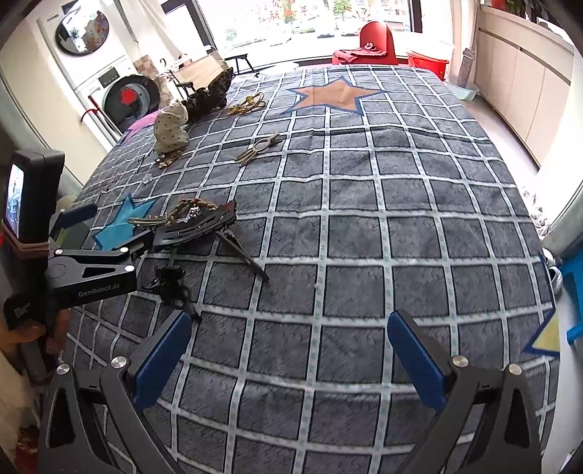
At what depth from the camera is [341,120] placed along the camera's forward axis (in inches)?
9.45

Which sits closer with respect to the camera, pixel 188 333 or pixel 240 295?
pixel 188 333

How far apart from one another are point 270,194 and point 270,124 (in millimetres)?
130

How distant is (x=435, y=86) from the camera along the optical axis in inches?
10.60

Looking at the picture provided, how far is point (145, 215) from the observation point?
231mm

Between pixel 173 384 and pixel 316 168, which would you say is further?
pixel 316 168

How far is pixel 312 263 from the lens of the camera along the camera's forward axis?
154 millimetres

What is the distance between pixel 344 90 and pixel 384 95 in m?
0.060

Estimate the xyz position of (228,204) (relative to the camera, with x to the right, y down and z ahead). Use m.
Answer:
(-0.051, -0.027, 0.184)

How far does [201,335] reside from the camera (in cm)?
14.2

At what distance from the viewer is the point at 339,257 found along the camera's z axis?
15.2 cm

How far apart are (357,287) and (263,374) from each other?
78mm

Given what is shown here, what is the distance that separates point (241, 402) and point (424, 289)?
13.2 cm

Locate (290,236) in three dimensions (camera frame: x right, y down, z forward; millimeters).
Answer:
(-1, 0, 170)

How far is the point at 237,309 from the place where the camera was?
14.7 cm

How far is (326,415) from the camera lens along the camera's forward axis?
0.100 m

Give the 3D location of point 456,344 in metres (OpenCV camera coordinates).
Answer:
(0.099, 0.063, 0.102)

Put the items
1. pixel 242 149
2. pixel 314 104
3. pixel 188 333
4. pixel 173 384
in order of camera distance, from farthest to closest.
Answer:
pixel 314 104, pixel 242 149, pixel 173 384, pixel 188 333

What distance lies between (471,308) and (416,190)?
10.1 centimetres

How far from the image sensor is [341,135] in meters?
0.226

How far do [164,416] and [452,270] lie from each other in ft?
0.732

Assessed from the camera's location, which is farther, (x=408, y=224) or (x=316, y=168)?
(x=316, y=168)

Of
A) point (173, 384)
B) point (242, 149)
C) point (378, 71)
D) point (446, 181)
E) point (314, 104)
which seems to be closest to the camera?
point (173, 384)
